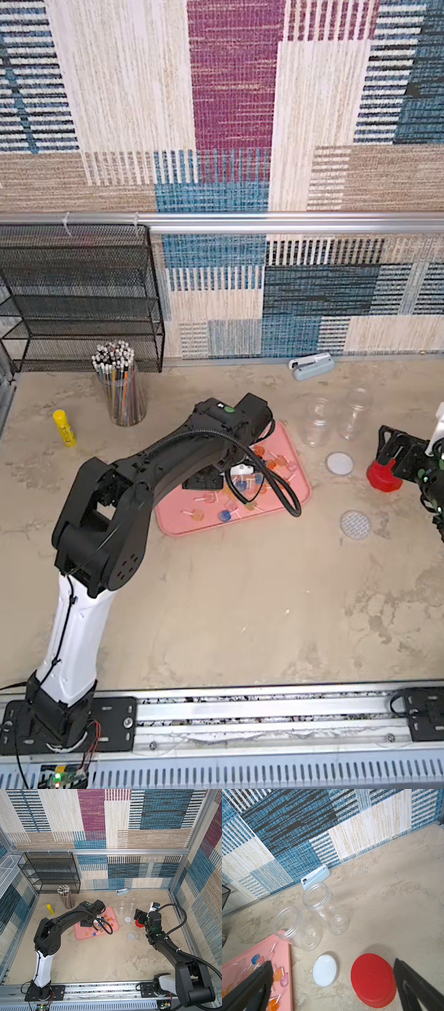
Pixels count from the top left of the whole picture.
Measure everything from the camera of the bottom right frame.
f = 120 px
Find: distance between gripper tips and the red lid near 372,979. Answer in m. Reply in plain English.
The red lid near 372,979 sits 0.134 m from the gripper's fingertips.
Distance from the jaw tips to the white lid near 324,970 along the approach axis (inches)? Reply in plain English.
Looking down the gripper's axis, the fingertips are behind the white lid near 324,970 by 4.0 in.
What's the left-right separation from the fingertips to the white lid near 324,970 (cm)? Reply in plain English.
Centering the tool tip on the white lid near 324,970 calls for a sideways translation of 2.0 cm to the left.
